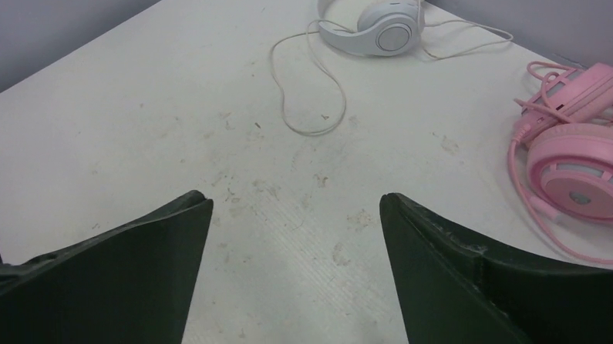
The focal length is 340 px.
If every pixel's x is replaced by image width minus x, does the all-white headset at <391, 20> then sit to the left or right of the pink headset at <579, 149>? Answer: right
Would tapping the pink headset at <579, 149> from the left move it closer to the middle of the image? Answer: no
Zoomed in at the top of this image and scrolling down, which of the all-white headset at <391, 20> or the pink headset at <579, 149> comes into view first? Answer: the all-white headset
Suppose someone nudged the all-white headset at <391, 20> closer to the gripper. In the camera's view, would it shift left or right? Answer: left
